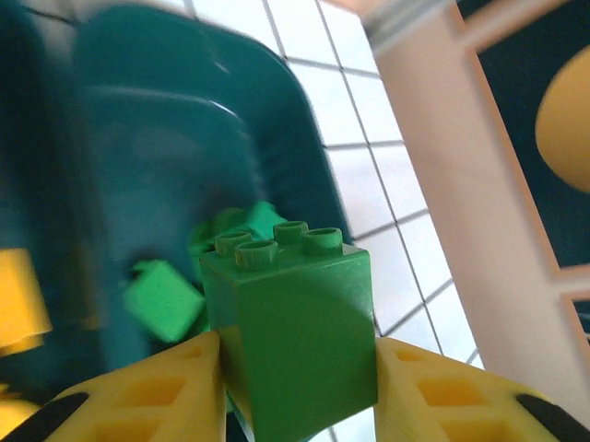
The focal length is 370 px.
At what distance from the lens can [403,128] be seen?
55.6 cm

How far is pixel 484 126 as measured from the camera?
1.600ft

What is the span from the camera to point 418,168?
55.0 centimetres

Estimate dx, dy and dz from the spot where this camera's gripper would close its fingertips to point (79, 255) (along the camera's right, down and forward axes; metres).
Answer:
(-0.091, -0.021, 0.058)

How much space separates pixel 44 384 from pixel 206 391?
152 millimetres

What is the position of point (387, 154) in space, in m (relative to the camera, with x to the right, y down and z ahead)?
(0.121, -0.088, 0.467)

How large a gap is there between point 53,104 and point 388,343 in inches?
6.31

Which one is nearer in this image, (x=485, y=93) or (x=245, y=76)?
(x=245, y=76)

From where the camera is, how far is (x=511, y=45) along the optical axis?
455mm

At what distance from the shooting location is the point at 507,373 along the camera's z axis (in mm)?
513

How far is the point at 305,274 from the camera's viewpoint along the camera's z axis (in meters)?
0.076

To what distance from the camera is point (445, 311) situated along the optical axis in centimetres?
46.0

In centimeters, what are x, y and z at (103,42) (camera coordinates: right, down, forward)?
(-9.8, -9.3, 18.6)

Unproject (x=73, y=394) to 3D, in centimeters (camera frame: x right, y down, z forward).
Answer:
(-3.9, 3.0, 6.4)

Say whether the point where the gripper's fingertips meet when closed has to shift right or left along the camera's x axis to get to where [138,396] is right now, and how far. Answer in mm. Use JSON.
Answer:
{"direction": "left", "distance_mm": 32}

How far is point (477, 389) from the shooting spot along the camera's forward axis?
6.8cm

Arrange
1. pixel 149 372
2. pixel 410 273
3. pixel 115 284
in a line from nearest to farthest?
pixel 149 372 < pixel 115 284 < pixel 410 273

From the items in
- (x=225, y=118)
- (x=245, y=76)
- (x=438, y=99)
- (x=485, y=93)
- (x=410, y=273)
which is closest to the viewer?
(x=245, y=76)

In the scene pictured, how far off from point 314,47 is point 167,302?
340 millimetres

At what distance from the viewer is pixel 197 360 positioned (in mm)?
77

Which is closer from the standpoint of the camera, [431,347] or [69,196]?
[69,196]

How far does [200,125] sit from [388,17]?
15.54 inches

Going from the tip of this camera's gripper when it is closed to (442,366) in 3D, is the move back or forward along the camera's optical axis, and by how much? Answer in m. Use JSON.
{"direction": "back", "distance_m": 0.020}

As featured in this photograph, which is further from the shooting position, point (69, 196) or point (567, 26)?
point (567, 26)

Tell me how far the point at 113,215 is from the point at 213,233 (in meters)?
0.058

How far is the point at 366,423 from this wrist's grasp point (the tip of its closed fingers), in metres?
0.268
